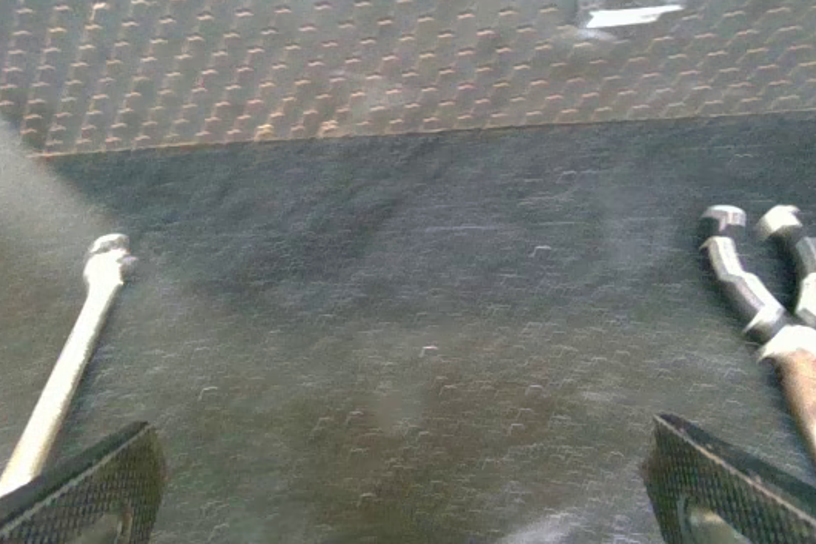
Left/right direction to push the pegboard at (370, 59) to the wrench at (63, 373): left.
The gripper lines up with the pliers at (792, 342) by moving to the right.
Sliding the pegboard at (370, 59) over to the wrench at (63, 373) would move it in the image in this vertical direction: down.
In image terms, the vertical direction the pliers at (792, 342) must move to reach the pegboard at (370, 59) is up.
